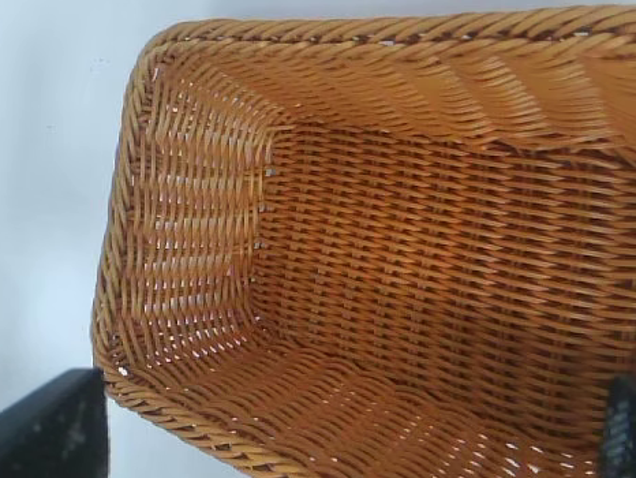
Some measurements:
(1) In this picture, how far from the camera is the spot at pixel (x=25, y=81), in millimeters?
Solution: 577
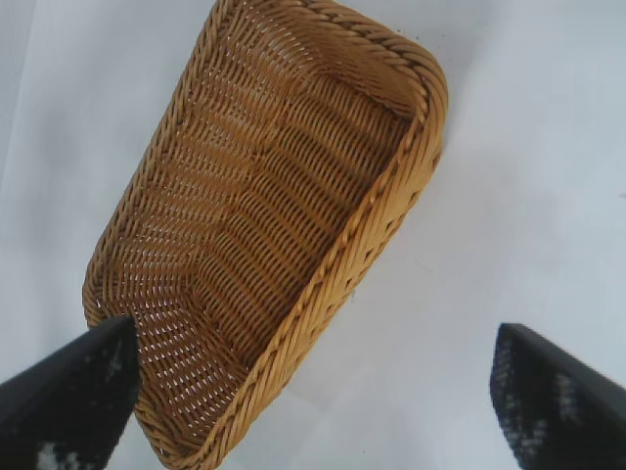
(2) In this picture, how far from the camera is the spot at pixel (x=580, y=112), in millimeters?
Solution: 273
